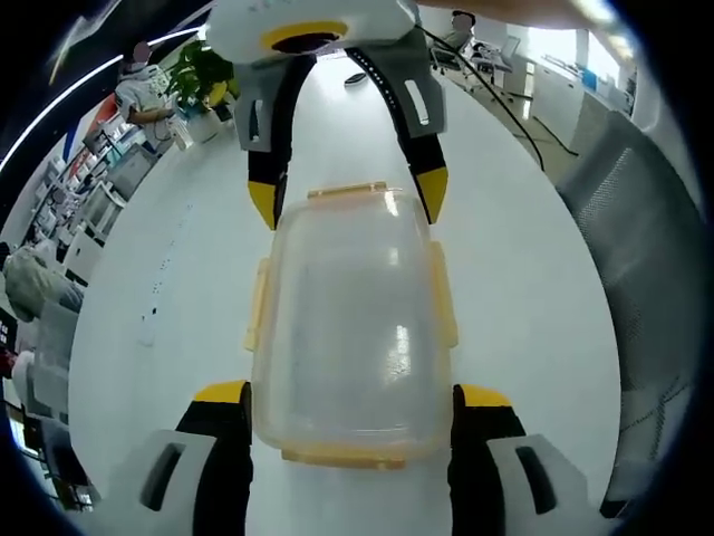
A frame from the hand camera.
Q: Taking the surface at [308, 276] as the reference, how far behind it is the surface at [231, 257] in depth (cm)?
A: 8 centimetres
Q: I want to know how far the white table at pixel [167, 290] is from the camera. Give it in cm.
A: 27 centimetres
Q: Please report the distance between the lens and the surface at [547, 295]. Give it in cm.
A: 17 centimetres
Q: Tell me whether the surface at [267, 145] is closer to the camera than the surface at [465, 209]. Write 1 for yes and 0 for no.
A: 1
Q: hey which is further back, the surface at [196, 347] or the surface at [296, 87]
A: The surface at [196, 347]
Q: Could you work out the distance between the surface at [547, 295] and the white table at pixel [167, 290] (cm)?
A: 47 centimetres
